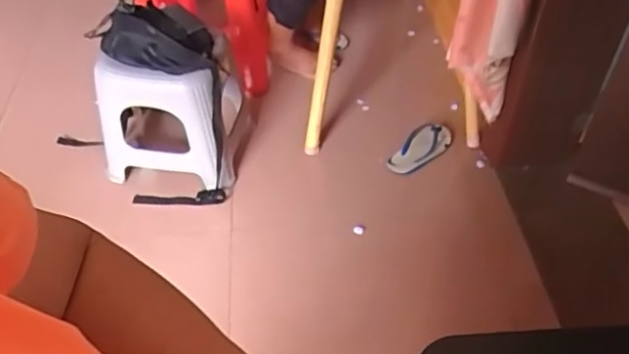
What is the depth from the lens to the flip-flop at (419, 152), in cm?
162.5
